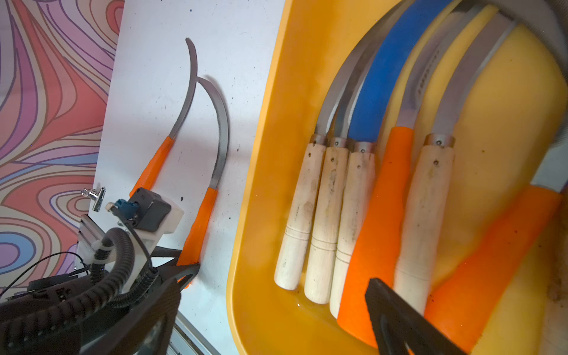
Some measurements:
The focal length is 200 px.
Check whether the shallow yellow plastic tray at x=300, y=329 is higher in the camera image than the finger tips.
no
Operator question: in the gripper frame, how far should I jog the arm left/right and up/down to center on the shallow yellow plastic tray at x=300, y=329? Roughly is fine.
1 inch right and 4 inches down
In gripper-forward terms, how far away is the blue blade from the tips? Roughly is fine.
roughly 5 inches
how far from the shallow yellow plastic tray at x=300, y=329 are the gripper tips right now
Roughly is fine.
roughly 4 inches
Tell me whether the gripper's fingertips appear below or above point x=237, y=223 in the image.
below
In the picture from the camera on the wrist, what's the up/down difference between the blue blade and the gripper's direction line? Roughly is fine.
4 inches up
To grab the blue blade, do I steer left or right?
right
